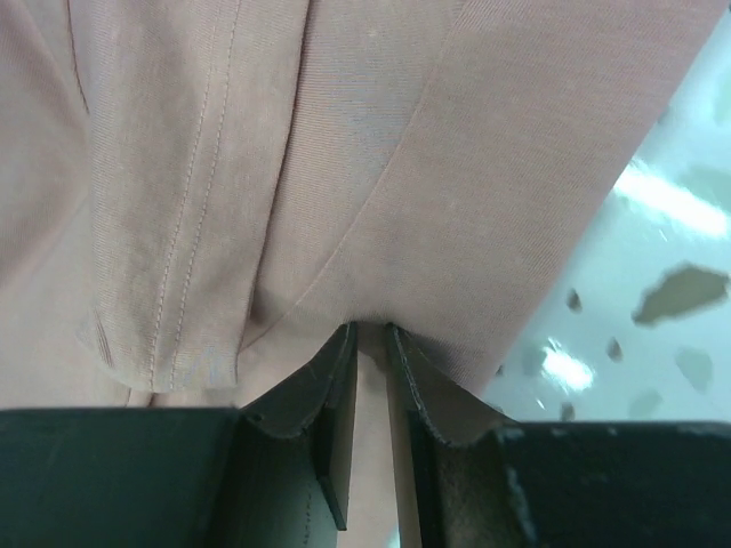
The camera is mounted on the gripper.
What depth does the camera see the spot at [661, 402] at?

0.134m.

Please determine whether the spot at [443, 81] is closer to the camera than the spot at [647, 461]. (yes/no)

No.

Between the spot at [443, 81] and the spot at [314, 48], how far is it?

0.038m.

